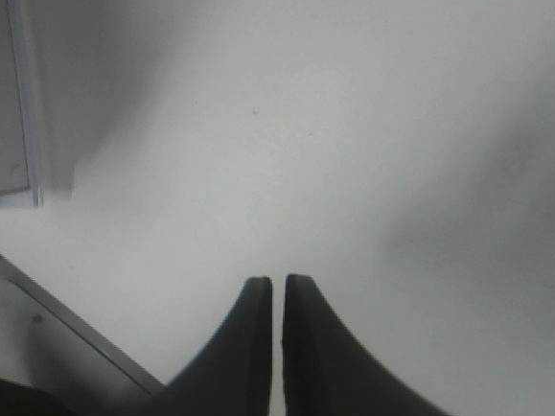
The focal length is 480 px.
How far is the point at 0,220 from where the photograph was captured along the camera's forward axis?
0.279 meters

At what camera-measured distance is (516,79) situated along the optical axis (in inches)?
7.07

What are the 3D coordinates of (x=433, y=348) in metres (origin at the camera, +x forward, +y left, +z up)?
(0.209, -0.067, -0.060)

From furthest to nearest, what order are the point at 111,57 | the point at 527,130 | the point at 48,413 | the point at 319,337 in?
the point at 48,413 → the point at 111,57 → the point at 527,130 → the point at 319,337

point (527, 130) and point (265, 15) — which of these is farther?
point (265, 15)

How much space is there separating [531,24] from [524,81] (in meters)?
0.021

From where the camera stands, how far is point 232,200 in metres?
0.227

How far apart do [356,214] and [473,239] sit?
4.8 centimetres

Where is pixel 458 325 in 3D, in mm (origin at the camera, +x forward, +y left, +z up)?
(204, -75, -49)

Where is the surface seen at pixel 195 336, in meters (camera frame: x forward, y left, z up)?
(0.250, 0.042, -0.066)

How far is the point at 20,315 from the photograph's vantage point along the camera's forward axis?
0.289 metres

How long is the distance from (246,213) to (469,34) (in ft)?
0.392

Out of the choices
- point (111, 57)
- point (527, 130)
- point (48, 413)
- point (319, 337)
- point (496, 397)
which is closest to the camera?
point (319, 337)

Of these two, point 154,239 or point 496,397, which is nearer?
point 496,397

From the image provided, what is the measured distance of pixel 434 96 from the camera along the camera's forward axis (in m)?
0.190

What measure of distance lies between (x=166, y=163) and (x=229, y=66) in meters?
0.058

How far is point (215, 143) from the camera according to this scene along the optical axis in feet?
0.737

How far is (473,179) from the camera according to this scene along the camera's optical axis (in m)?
0.191

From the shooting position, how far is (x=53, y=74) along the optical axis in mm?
248

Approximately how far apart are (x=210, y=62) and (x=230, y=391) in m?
0.176

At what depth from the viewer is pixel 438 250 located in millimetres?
200

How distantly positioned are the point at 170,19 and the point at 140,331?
6.31 inches

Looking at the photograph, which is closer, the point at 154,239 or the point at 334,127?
the point at 334,127
